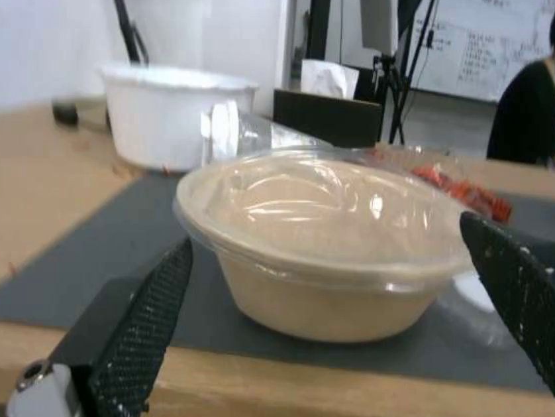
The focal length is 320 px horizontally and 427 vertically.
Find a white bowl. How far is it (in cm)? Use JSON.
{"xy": [296, 268], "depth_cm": 15.4}
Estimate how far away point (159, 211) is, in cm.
33.9
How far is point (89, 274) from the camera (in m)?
0.242
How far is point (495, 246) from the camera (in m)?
0.095
